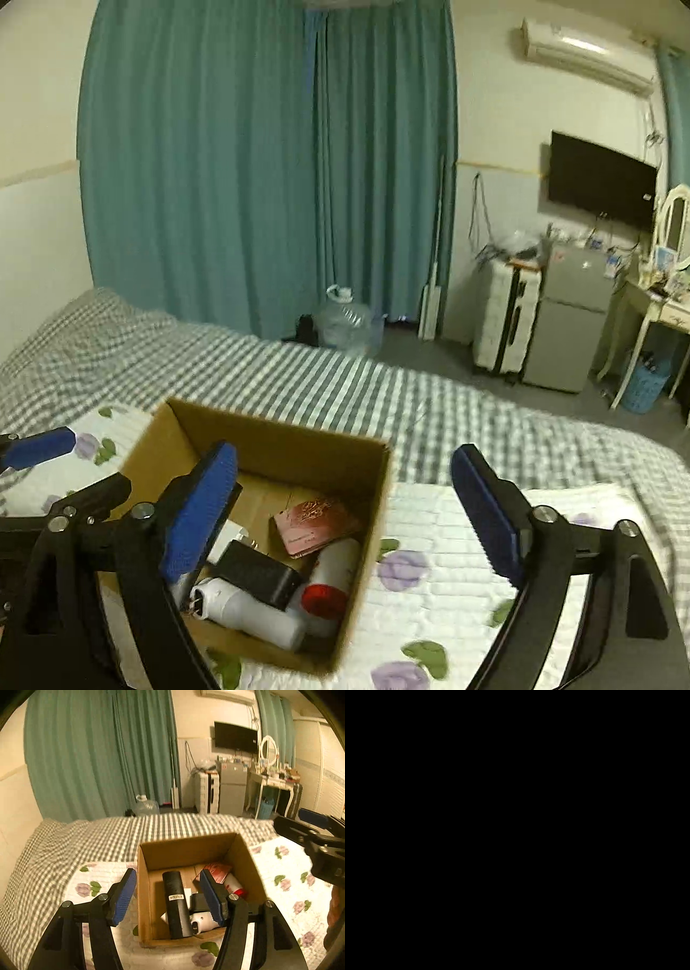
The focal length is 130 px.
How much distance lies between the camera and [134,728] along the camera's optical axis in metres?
1.49

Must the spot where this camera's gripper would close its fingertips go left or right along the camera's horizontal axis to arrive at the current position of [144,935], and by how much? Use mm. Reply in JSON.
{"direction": "left", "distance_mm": 32}

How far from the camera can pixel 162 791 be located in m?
2.12

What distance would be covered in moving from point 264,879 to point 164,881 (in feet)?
0.90

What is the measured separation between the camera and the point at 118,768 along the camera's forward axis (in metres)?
1.78

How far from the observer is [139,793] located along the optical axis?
7.061 feet

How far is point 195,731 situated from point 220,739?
1.258ft

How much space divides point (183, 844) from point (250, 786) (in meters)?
2.10

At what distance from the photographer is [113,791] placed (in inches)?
65.88

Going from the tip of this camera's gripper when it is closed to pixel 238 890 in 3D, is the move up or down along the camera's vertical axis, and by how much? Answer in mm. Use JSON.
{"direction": "down", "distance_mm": 72}

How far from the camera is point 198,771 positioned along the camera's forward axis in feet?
5.26

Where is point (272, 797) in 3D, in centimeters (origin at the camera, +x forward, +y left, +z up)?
(167.8, -182.6, 69.2)

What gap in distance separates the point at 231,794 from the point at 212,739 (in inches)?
35.28

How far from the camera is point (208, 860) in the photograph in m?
0.33

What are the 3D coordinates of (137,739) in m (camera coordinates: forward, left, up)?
(1.613, 0.467, 1.528)

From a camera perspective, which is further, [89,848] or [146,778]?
[146,778]

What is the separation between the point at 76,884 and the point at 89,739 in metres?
1.49

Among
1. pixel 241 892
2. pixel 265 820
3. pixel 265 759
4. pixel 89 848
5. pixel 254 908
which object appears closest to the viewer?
pixel 254 908

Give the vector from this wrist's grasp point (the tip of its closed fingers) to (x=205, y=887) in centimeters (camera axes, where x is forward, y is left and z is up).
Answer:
(-3.1, -3.2, -0.6)

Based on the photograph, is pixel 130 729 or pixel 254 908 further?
pixel 130 729

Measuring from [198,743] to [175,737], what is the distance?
35.4 cm

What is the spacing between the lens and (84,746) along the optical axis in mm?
916

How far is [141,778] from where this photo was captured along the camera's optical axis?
6.580ft

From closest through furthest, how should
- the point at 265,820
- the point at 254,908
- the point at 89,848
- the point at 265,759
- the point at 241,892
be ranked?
1. the point at 254,908
2. the point at 241,892
3. the point at 89,848
4. the point at 265,820
5. the point at 265,759

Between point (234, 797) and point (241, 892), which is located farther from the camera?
point (234, 797)

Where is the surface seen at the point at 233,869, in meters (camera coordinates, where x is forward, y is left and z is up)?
(0.291, -0.162, -0.079)

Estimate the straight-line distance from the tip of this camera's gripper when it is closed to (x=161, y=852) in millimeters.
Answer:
148
